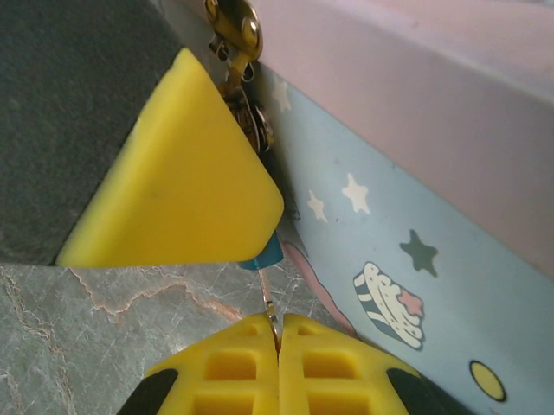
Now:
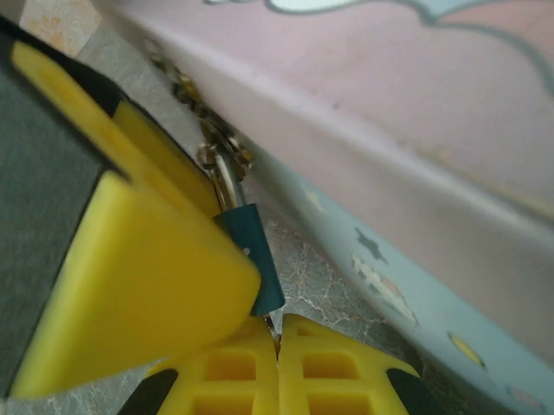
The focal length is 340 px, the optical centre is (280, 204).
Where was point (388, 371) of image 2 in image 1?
on the gripper
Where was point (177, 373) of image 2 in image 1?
on the gripper
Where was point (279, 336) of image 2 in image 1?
on the gripper
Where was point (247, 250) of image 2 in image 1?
moved
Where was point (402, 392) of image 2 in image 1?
on the gripper
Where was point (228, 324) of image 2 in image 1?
moved
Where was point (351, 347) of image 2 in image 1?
on the gripper
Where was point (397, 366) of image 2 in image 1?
on the gripper
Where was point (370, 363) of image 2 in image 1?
on the gripper
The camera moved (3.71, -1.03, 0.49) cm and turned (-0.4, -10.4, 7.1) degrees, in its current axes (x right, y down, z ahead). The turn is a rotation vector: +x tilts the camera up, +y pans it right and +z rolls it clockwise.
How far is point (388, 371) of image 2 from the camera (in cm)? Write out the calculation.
Same point in image 1: it moves with the camera, so can't triangulate
Estimated depth ≈ 6.3 cm
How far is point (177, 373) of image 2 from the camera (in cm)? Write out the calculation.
Same point in image 1: it moves with the camera, so can't triangulate
Estimated depth ≈ 6.3 cm
